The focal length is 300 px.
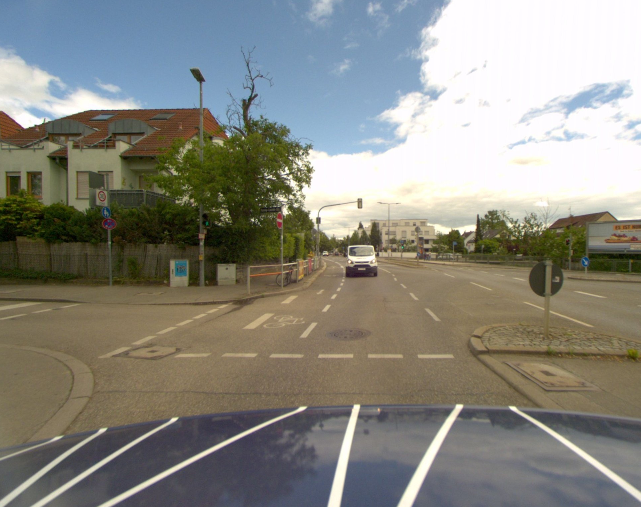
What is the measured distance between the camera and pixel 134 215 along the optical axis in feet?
43.5

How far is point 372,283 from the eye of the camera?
13543 mm

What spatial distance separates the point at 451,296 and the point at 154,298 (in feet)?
32.3

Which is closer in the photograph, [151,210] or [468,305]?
[468,305]

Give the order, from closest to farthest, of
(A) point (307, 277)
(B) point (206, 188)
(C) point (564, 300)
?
(C) point (564, 300) → (B) point (206, 188) → (A) point (307, 277)

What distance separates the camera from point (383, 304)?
842 cm

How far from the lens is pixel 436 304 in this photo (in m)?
8.16

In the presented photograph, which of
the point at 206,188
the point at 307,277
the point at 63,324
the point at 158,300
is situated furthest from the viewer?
the point at 307,277

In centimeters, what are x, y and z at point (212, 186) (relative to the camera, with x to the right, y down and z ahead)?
(-423, -270, 1291)

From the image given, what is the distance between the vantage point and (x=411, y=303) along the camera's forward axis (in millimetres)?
8480

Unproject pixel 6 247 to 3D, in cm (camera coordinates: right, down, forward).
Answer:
(-1206, -25, 1354)

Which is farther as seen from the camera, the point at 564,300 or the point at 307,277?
the point at 307,277

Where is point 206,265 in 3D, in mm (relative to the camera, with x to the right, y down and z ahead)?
(-4583, 508, 13302)

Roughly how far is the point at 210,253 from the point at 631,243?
31.8 metres

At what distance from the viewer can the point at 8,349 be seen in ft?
19.8

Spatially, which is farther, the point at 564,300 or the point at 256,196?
the point at 256,196

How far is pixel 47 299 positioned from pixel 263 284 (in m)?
6.97

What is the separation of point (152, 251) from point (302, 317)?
8.20 meters

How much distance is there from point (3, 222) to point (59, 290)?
3.36 meters

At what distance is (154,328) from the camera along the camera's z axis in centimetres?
721

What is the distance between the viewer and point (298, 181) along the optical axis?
11.9m

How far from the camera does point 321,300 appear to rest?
10.5 metres

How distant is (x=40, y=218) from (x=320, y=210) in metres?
19.0
